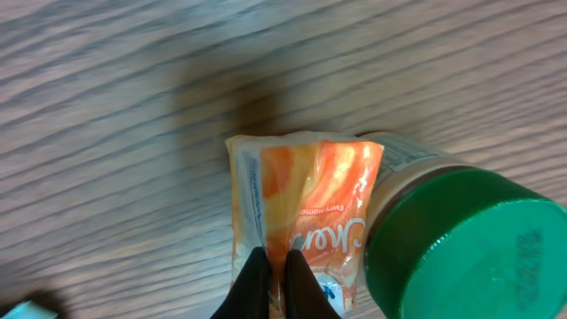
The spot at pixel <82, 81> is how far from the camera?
I'd say 12.6 cm.

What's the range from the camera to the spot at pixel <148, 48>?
Roughly 12.6 cm.

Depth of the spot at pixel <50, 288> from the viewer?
It's 15.3 cm away.

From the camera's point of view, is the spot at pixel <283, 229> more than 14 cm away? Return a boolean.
false

